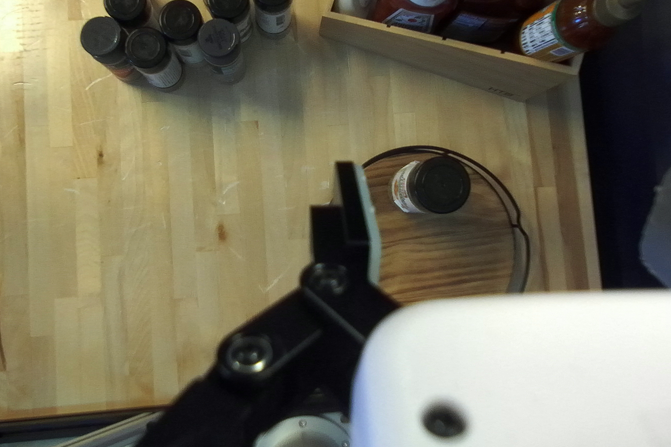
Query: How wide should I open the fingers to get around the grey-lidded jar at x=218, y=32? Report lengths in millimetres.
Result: 39
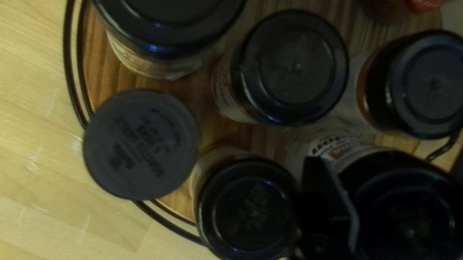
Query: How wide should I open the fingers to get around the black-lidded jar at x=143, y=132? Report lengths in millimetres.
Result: 40
